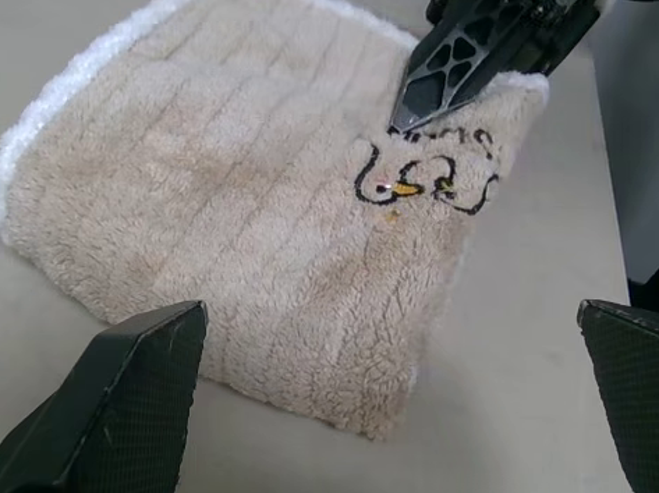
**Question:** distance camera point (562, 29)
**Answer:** 8.2 inches.

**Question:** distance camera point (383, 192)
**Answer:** 6.4 inches.

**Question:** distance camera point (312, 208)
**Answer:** 6.1 inches.

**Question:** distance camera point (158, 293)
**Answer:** 5.6 inches.

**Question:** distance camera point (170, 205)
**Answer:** 5.9 inches.

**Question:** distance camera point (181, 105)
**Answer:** 6.5 inches.

